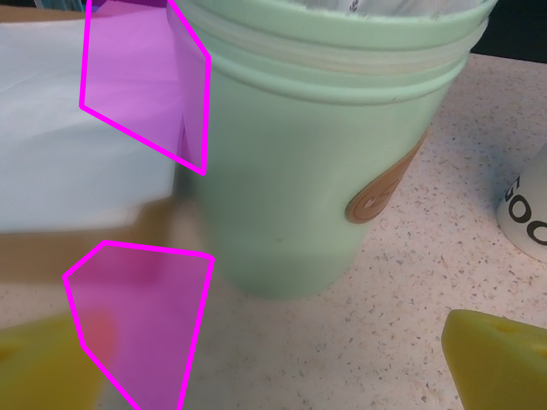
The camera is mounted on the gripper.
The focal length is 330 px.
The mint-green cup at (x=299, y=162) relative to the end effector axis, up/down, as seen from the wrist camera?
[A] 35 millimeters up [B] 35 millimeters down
[A] 35 millimeters up
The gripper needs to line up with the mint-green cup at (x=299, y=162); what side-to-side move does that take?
7 millimeters right
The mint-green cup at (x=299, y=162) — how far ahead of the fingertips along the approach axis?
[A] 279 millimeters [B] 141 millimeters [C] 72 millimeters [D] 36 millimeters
[D] 36 millimeters
